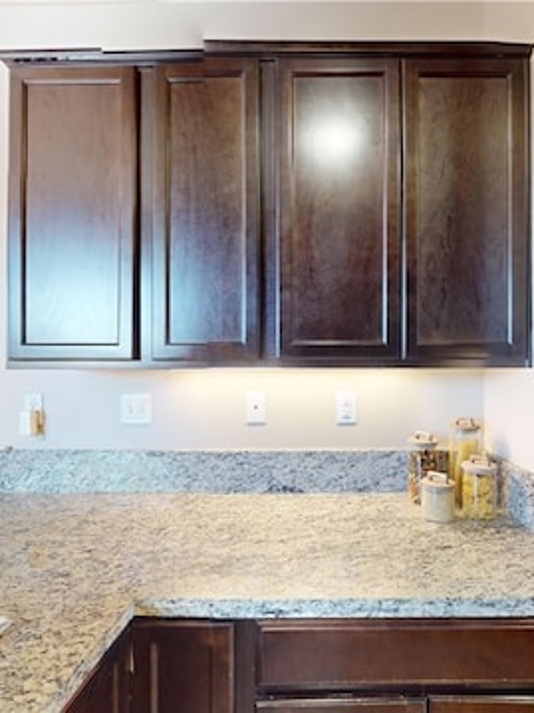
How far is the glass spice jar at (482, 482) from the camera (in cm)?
165.7
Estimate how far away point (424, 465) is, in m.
1.811
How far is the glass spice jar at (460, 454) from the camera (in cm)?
182.7
